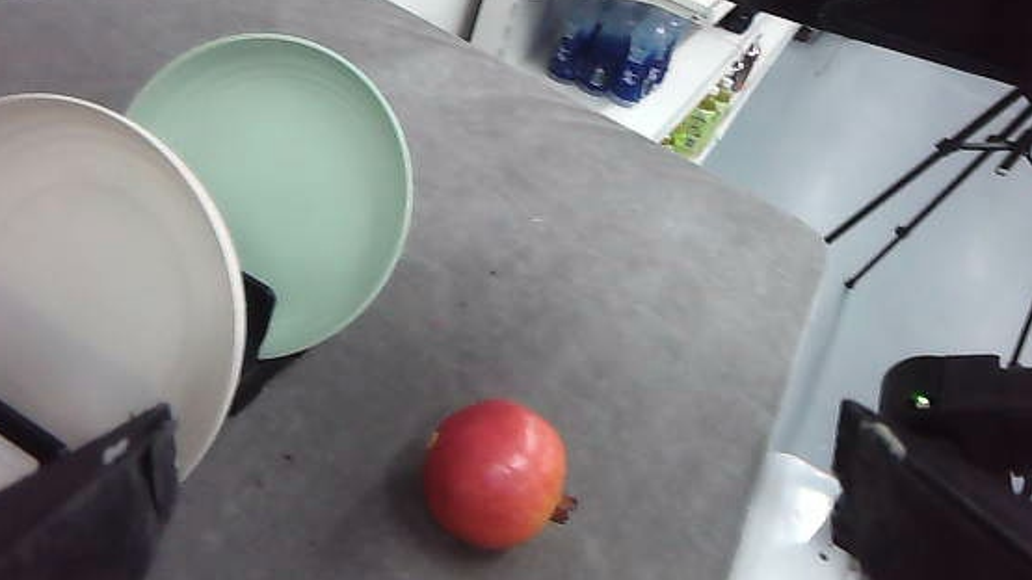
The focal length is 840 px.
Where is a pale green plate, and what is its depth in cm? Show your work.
Pixel: (283, 129)
Edges: (219, 39), (366, 306)
Size in pixels = √((366 - 219)² + (306 - 39)²) = 305 px
Actual size ≈ 20.3 cm
Depth = focal length · actual size / size in pixels = 840 · 20.3 / 305 = 55.9 cm
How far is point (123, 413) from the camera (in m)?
0.42
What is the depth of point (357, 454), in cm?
51.5
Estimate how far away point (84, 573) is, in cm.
9.1
